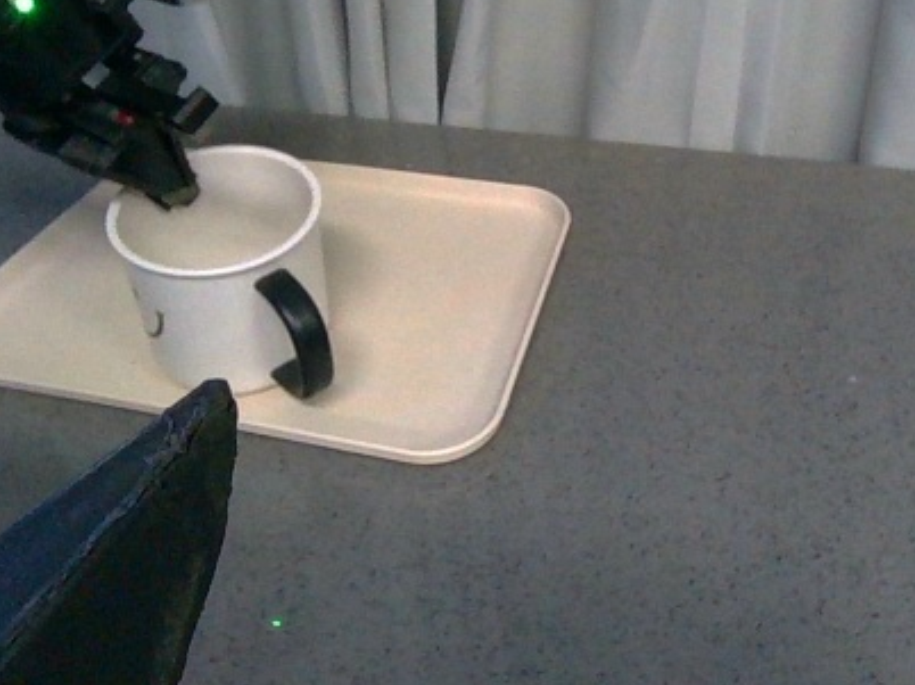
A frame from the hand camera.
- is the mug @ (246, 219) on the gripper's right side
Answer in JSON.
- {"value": false}
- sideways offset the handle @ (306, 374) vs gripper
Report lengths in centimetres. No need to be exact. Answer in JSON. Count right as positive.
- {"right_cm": -11}
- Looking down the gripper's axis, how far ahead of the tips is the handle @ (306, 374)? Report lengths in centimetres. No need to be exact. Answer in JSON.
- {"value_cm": 24}
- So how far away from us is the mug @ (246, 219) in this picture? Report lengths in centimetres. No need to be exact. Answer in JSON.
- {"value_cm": 46}
